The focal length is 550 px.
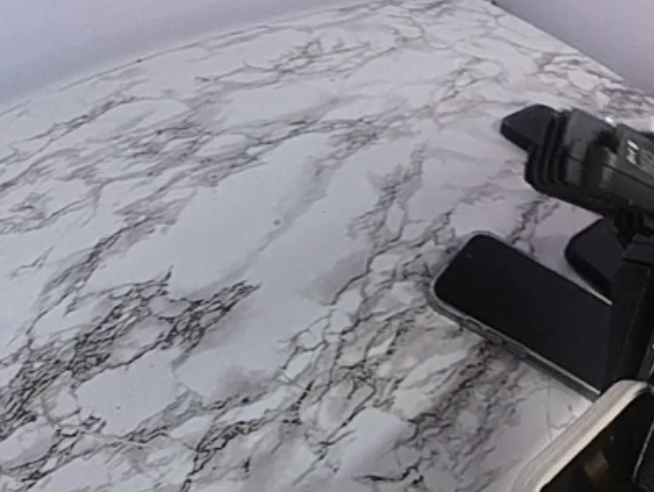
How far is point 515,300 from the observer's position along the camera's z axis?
324mm

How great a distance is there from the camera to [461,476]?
0.255 m

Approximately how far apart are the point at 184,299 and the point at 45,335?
0.291 ft

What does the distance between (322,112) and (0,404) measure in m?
0.337

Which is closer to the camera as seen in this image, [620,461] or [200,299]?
[620,461]

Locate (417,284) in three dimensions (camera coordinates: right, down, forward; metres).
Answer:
(0.056, 0.024, 0.342)

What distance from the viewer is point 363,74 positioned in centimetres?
52.7

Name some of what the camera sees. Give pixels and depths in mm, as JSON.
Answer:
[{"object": "silver-edged dark slab", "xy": [518, 304], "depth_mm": 323}]

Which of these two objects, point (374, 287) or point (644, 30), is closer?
point (374, 287)

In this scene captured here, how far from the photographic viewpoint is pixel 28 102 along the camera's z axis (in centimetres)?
47.4

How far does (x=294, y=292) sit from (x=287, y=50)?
0.322 meters

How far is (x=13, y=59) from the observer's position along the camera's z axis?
1.531 feet

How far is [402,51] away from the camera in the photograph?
57.4cm

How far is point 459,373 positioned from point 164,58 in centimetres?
42.8

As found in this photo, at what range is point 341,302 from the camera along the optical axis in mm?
328

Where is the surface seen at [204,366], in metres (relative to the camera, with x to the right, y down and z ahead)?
(-0.068, 0.064, 0.292)

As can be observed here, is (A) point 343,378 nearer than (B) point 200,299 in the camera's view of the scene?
Yes

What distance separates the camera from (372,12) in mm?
649
